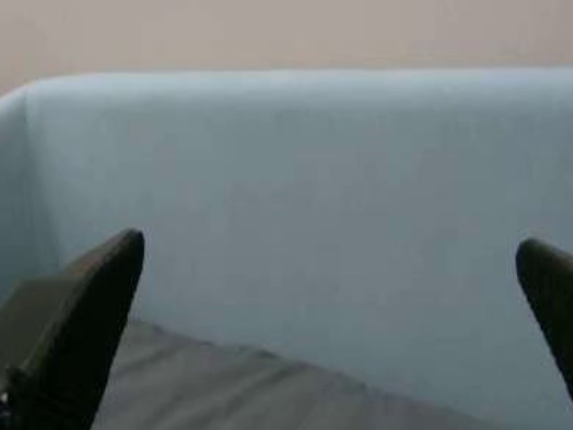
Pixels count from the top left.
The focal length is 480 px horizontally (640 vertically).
[request] camera to point (x=426, y=132) distance pls
A rough figure will do. Spell it out.
[reply] six hundred eighty-three millimetres
[request] Can you tell how far point (x=55, y=12) is from the camera? A rough figure will do. Spell it out.
[reply] one thousand ninety millimetres
[request] distance point (x=326, y=190) and point (x=545, y=215)
A rough figure will do. Spell it out.
[reply] three hundred nine millimetres
[request] Could you estimate how far point (x=525, y=33) is from the camera? A rough figure will do. Spell it out.
[reply] seven hundred thirteen millimetres
[request] how far is it point (x=426, y=132) to point (x=285, y=119)
A rough figure will do. Spell it out.
[reply] two hundred twenty-three millimetres
[request] Judging by depth only, is point (x=545, y=215) nearer to the viewer than point (x=235, y=210)? Write 1 for yes and 0 for no.
[reply] 1
[request] What's the camera depth reading for point (x=285, y=119)? A rough figure will do. Spell it out.
[reply] seven hundred seventy-six millimetres
[request] How far is point (x=326, y=190) from where the picture was taken? A rough figure will do. Spell it out.
[reply] seven hundred fifty-seven millimetres
